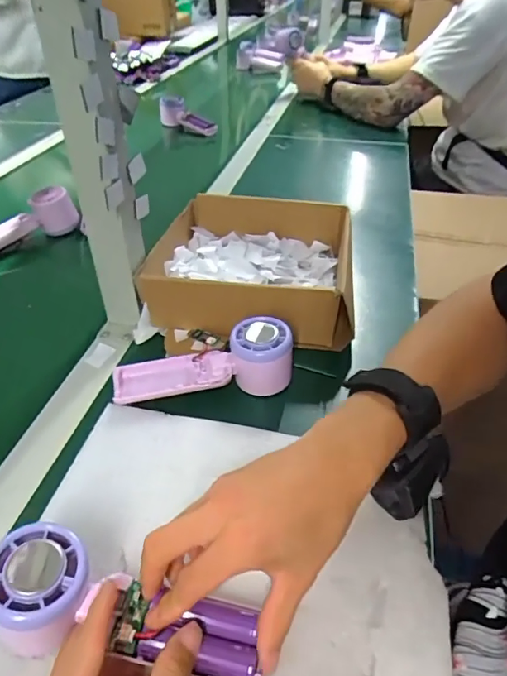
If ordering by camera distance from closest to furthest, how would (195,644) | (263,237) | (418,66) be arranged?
1. (195,644)
2. (263,237)
3. (418,66)

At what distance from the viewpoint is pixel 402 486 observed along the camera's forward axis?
32.7 cm

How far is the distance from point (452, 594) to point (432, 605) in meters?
0.218

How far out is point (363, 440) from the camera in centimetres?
29.9

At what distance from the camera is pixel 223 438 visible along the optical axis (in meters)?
0.406

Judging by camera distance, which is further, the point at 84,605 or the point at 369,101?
the point at 369,101

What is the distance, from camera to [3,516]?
36.7 cm

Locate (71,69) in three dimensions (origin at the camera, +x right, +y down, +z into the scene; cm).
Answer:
(-14.3, -21.0, 37.4)

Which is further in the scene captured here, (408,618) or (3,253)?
(3,253)

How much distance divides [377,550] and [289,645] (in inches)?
3.45

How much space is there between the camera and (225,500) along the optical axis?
0.890ft

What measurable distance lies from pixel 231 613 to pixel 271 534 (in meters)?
0.069

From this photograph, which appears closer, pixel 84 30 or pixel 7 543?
pixel 7 543

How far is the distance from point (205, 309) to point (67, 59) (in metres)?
0.245

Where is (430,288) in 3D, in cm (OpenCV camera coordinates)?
(29.4, -8.4, 81.8)

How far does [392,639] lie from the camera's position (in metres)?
0.293

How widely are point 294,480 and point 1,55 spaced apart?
1.799 meters

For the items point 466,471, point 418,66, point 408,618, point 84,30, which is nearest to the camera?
point 408,618

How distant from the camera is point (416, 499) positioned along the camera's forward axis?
13.35 inches

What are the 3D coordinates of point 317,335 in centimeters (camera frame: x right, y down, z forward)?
(6.4, -0.3, 49.8)

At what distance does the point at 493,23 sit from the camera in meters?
0.998

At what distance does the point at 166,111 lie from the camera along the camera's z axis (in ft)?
3.615

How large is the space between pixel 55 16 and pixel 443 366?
1.268 feet
